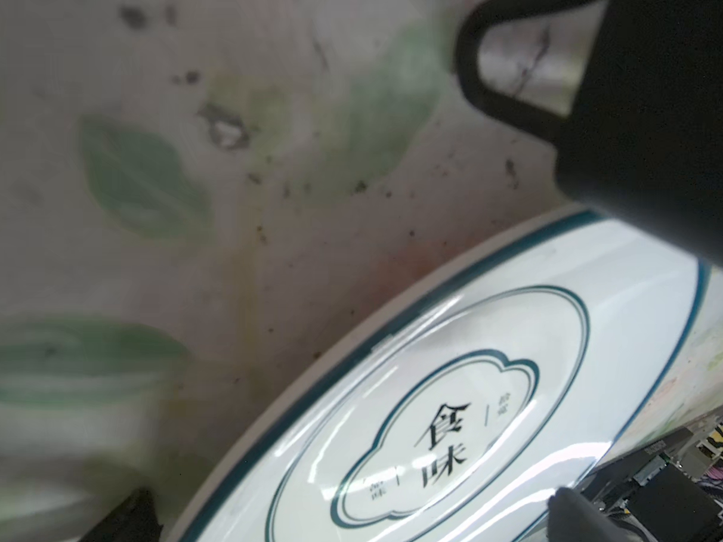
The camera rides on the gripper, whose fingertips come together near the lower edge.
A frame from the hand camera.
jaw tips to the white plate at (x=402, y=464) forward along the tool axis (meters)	0.03
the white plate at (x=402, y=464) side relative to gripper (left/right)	right
